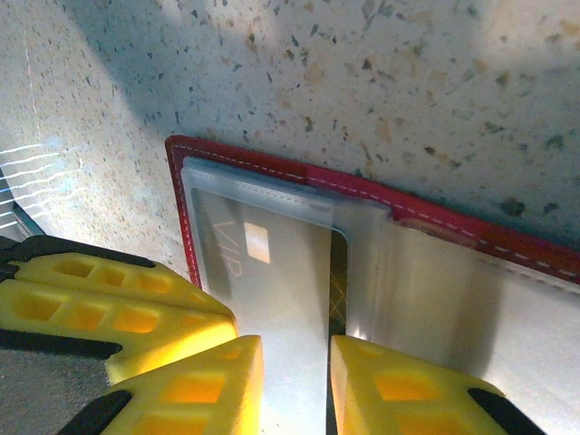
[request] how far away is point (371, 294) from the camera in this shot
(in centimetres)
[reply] 8.0 cm
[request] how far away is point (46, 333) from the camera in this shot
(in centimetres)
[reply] 8.0 cm
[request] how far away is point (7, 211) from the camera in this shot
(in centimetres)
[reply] 52.0 cm
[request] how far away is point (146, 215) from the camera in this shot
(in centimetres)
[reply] 17.6 cm
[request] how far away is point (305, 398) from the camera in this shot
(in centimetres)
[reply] 11.4 cm
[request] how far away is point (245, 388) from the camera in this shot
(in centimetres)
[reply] 6.5 cm
